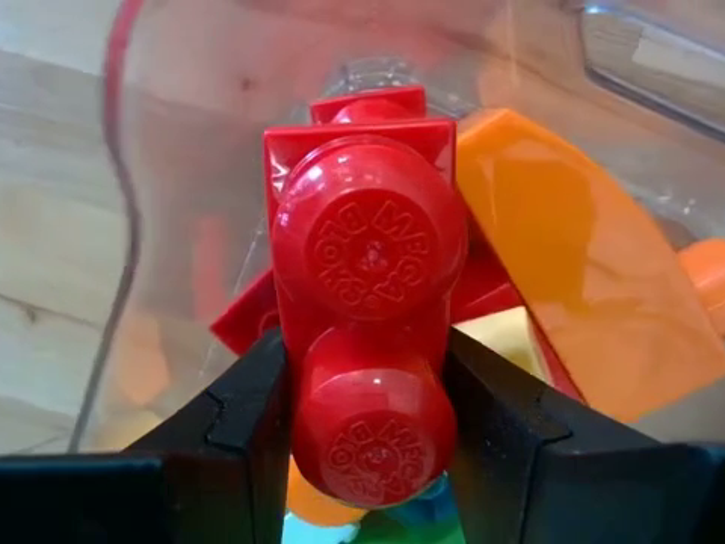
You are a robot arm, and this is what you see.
Question: distance from camera to point (98, 53), in centimetres? Just the number.
Answer: 15

Question: Report the depth value at point (79, 138). (Unit: centimetres) Just the number.
Answer: 16

Question: What's the camera's distance to point (446, 124), in centimetres? Just the number.
Answer: 8

Question: For the orange brick at (582, 272) and the red brick at (370, 302), how much farther from the camera is the first, in centimetres? Just the number.
Answer: 6

Question: Depth reading at point (624, 170), in centimetres? Just the number.
Answer: 16

Question: Give me the depth of point (502, 322). (Unit: centimetres) Just the number.
Answer: 12

